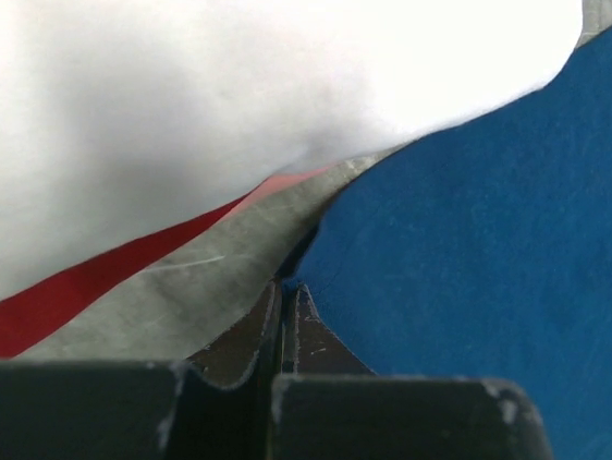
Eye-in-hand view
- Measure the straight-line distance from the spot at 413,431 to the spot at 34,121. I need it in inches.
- ~3 inches
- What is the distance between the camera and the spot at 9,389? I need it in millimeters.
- ~32 millimeters
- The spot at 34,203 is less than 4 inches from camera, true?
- yes
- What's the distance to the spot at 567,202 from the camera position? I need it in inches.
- ~11 inches
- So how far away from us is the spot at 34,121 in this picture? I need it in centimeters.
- ~7 centimeters
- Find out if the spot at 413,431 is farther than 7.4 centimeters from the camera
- no
